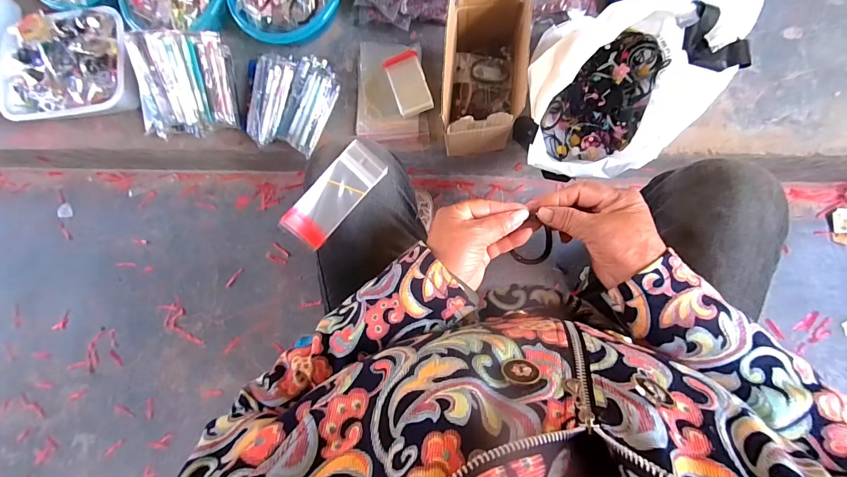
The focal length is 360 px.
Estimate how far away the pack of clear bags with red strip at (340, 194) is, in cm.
40.7
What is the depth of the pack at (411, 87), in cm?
69.3
